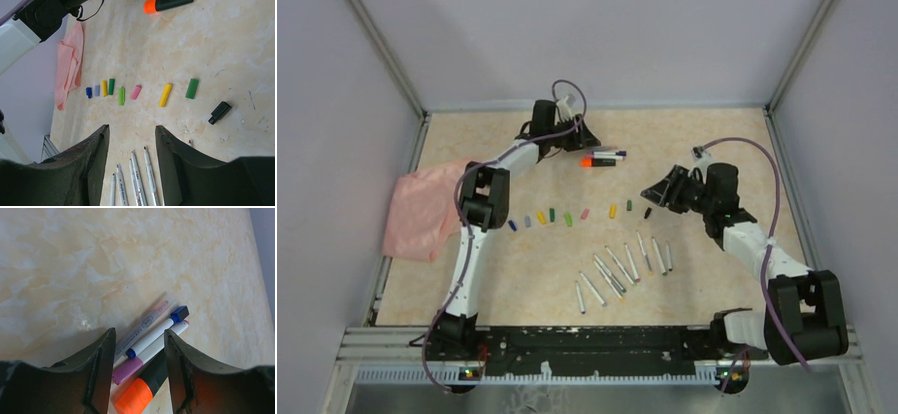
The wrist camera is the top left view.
please estimate depth for the black cap @ x=219, y=112
Use meters.
=> ~0.220m
please estimate depth for the pink cloth @ x=71, y=64
Use meters.
=> ~0.630m
how far away is the uncapped pens @ x=133, y=180 from the camera in this shot
Use meters.
=> ~0.333m
